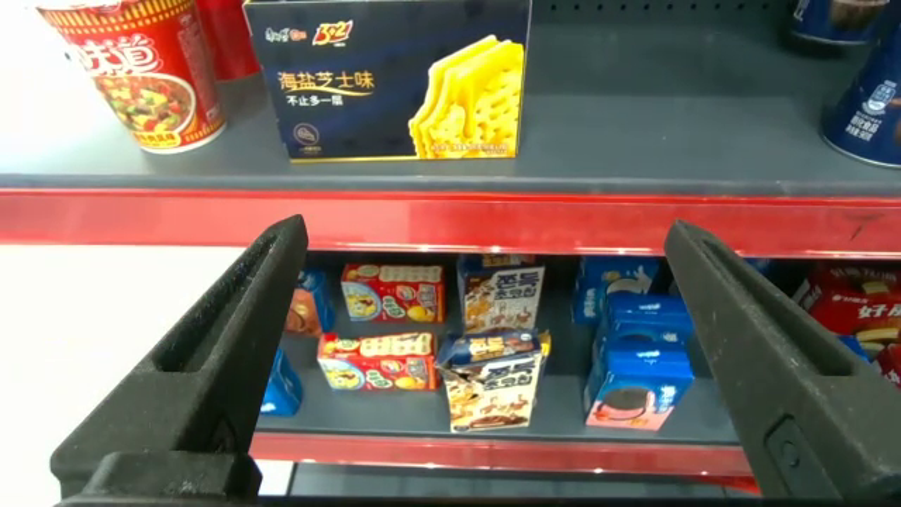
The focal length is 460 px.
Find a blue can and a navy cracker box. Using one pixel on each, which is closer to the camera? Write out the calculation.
Blue can: pixel (862, 127), depth ≈ 30.7 cm
Navy cracker box: pixel (396, 75), depth ≈ 27.7 cm
Comparison: 27.7 < 30.7
Closer: navy cracker box
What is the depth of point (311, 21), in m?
0.256
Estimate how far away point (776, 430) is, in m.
0.082
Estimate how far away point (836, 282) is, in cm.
61.0
